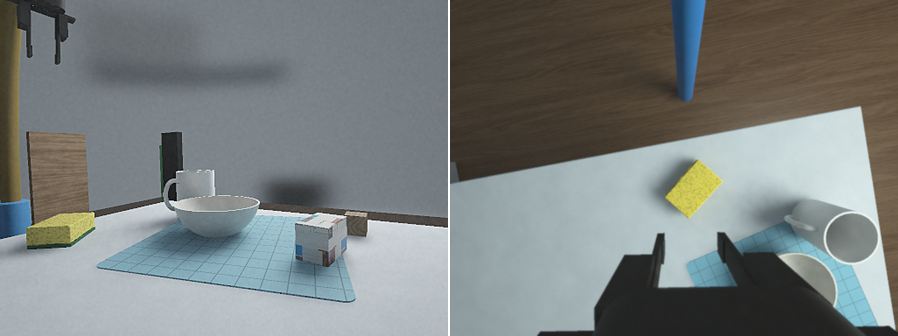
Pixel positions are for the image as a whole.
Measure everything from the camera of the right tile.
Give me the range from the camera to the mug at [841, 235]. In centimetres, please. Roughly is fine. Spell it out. Forty-one centimetres
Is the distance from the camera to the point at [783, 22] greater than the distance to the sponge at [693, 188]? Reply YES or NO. YES
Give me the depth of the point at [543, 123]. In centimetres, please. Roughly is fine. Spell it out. One hundred thirty-five centimetres
